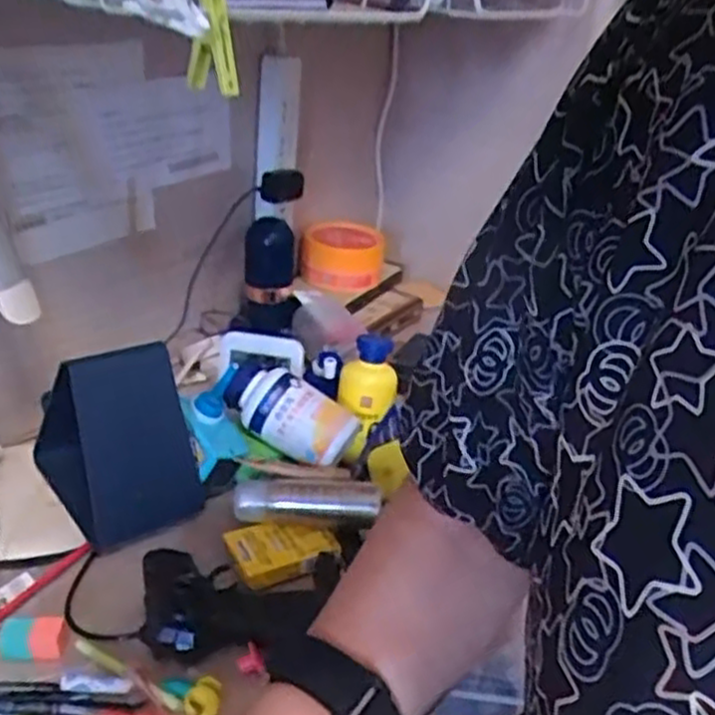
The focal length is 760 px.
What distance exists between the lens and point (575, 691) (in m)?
0.201

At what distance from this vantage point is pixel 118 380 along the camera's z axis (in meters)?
0.637

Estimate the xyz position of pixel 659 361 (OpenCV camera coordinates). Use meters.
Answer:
(0.082, 0.001, 0.204)

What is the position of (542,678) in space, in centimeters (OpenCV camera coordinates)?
(5.4, 9.5, 22.2)

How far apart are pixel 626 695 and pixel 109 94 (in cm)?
69.4

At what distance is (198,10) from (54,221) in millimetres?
382

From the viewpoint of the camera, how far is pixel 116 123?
732 mm

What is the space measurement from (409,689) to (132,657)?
26.6cm

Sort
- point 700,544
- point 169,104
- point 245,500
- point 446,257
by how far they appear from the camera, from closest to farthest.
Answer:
point 700,544 → point 245,500 → point 169,104 → point 446,257

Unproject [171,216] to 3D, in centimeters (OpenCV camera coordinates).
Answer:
(-20.3, -15.4, 82.5)

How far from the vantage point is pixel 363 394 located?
28.36 inches

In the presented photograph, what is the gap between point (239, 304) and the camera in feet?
3.118

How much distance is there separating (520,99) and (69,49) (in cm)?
60.1

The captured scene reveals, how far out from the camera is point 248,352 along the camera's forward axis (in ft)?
2.494

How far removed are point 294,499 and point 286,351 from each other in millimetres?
161

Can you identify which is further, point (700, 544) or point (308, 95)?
point (308, 95)

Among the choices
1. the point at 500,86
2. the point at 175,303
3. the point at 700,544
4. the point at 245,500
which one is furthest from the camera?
the point at 500,86

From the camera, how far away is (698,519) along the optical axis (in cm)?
18.3

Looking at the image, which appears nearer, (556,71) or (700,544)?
(700,544)

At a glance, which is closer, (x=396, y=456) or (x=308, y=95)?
(x=396, y=456)

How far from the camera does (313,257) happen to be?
3.203 feet

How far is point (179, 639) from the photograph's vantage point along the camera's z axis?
0.524m

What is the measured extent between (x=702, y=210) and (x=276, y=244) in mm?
725
